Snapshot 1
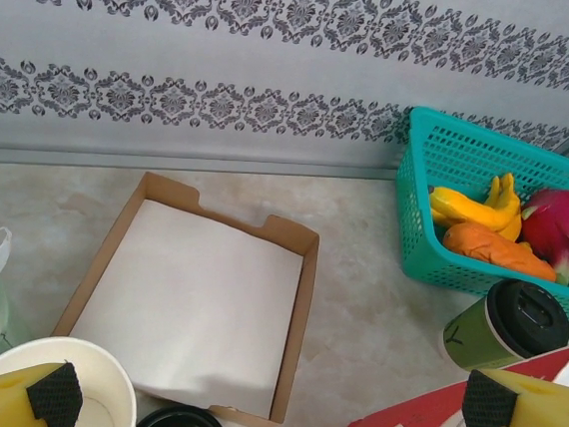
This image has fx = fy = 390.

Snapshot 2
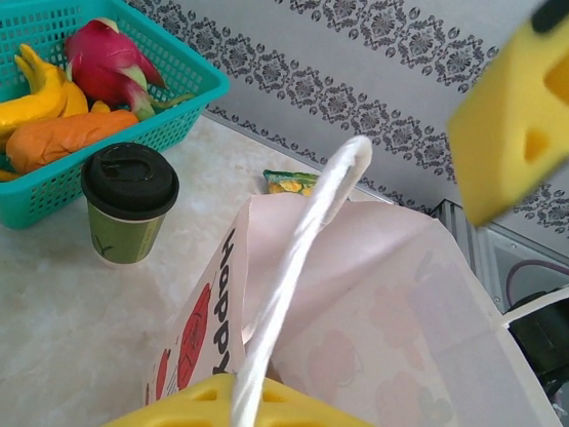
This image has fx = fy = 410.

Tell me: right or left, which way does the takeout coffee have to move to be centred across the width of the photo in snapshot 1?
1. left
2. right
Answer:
1
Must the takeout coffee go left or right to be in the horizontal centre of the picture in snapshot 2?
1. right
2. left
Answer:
1
